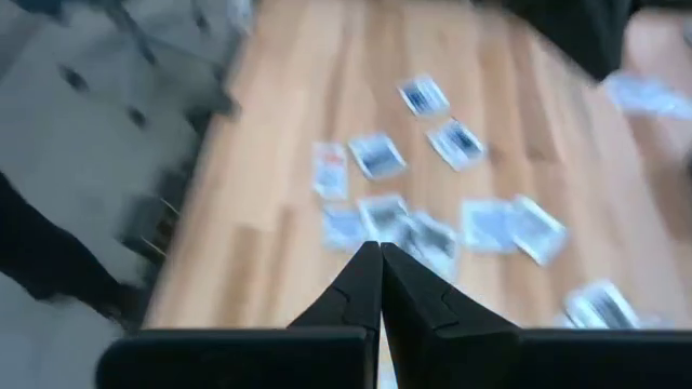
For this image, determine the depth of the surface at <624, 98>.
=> roughly 44.2 centimetres
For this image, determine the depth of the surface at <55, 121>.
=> roughly 144.6 centimetres
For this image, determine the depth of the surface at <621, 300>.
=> roughly 32.5 centimetres
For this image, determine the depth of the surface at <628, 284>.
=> roughly 33.3 centimetres
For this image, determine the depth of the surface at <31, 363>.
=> roughly 95.9 centimetres
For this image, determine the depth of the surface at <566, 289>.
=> roughly 33.1 centimetres
